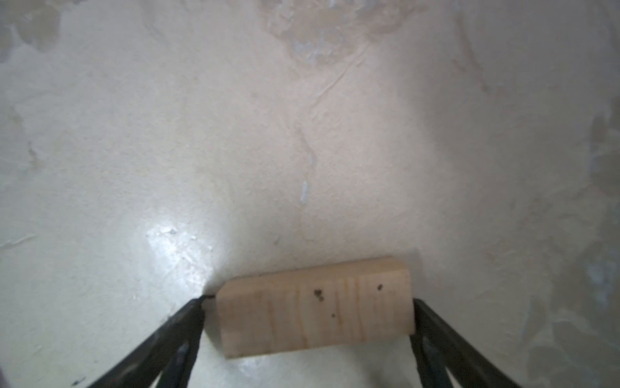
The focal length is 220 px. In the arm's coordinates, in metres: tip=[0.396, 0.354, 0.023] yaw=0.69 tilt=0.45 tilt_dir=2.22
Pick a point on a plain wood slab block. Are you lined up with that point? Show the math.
Plain wood slab block: pixel (347, 302)
Going straight down, the gripper lands at: (304, 316)
Offset right in the image ≈ 0.017 m
Offset up in the image ≈ 0.009 m
Image right, in the arm's axes = (cos(yaw), sin(yaw)) = (cos(0.69), sin(0.69)) = (0.771, 0.637)
Image up, in the arm's axes = (-sin(yaw), cos(yaw)) = (-0.637, 0.771)
Move = offset right · image right + offset up · image up = 0.017 · (0.771, 0.637) + 0.009 · (-0.637, 0.771) = (0.007, 0.018) m
Goal = tip + move = (0.396, 0.354) + (0.007, 0.018) = (0.403, 0.372) m
Length of the move = √(0.007² + 0.018²) = 0.019 m
Lined up (within 0.02 m)? 0.019 < 0.02, so yes
